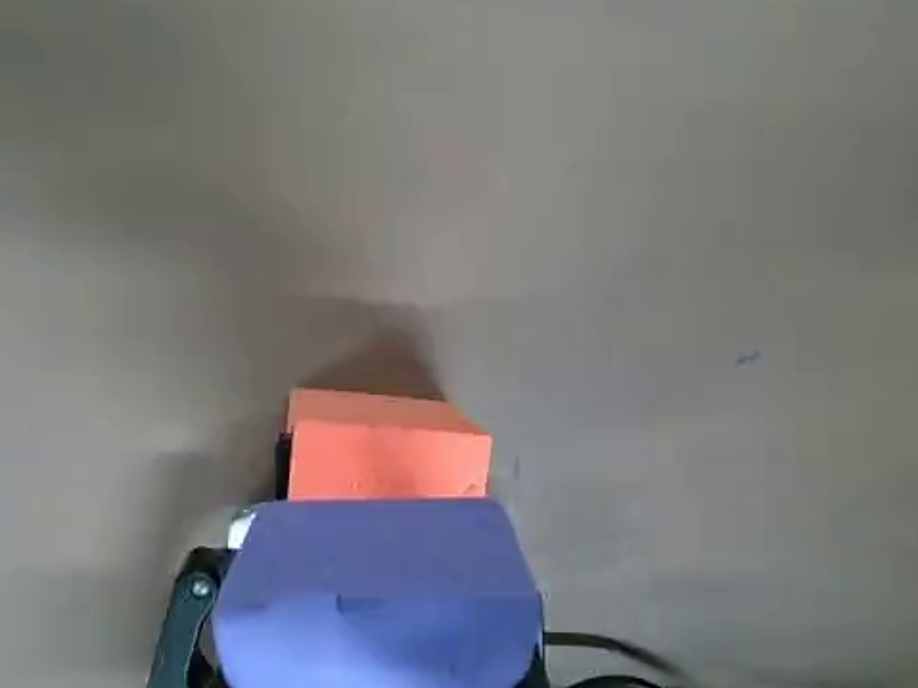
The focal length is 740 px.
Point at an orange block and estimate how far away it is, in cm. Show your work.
Location: (361, 445)
Edges: (292, 444), (491, 444)
Apparent size = 491 − 292 = 199 px
True size ≈ 5.7 cm
Depth = focal length × true size ÷ apparent size = 740 × 5.7 ÷ 199 = 21.2 cm
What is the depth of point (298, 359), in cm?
27.2
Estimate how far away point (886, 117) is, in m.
0.284
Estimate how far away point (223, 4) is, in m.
0.242
